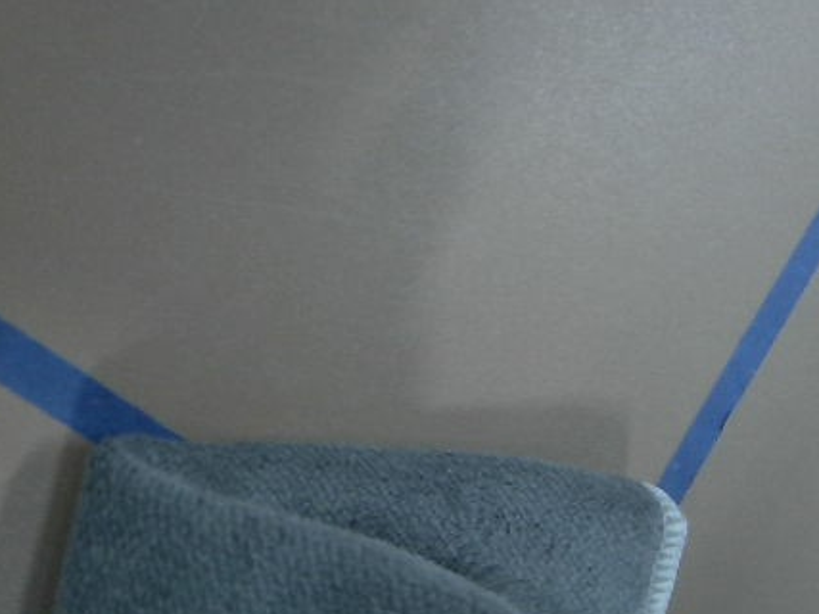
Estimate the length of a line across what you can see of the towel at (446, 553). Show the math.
True size ≈ 14.0 cm
Edges: (68, 553), (679, 553)
Apparent size = 679 - 68 = 611 px
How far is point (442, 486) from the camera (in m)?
0.195
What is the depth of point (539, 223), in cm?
22.2
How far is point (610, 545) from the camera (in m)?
0.210
